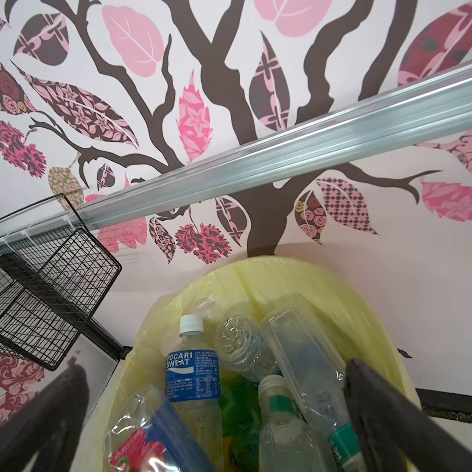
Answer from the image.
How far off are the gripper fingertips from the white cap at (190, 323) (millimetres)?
About 256 millimetres
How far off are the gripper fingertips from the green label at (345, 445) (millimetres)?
About 203 millimetres
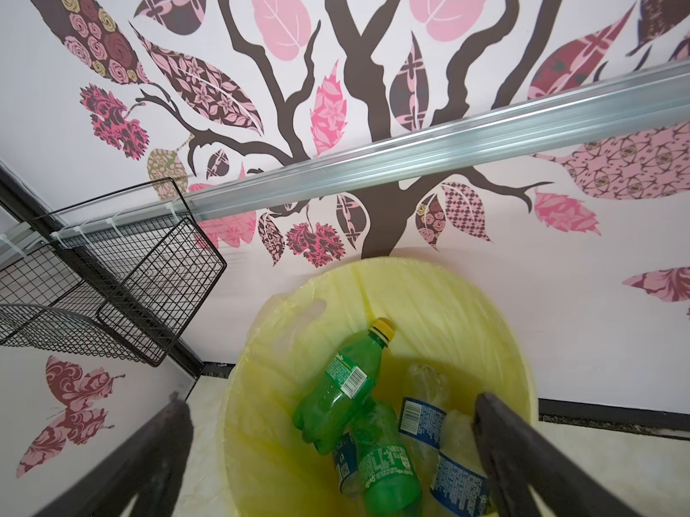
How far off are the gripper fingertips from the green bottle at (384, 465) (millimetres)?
About 279 millimetres
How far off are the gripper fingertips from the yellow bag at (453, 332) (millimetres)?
About 290 millimetres
